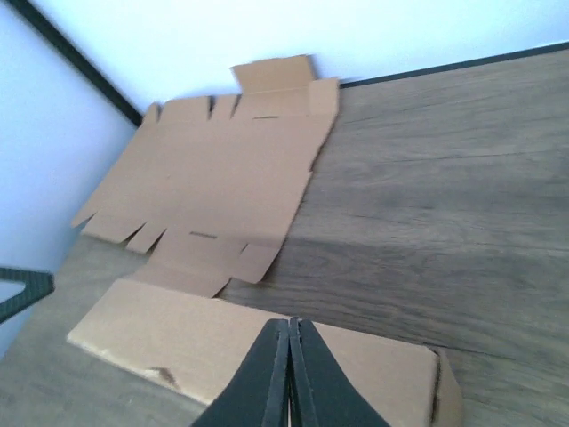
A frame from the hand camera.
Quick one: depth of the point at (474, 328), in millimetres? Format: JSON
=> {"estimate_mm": 324}
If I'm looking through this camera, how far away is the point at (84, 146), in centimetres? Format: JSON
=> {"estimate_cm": 79.7}
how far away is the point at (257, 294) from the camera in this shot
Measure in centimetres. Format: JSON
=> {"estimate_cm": 45.2}
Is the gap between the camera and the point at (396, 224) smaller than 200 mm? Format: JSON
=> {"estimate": false}
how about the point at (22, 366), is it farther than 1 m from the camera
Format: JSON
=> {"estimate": false}
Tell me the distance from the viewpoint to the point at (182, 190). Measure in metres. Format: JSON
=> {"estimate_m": 0.638}
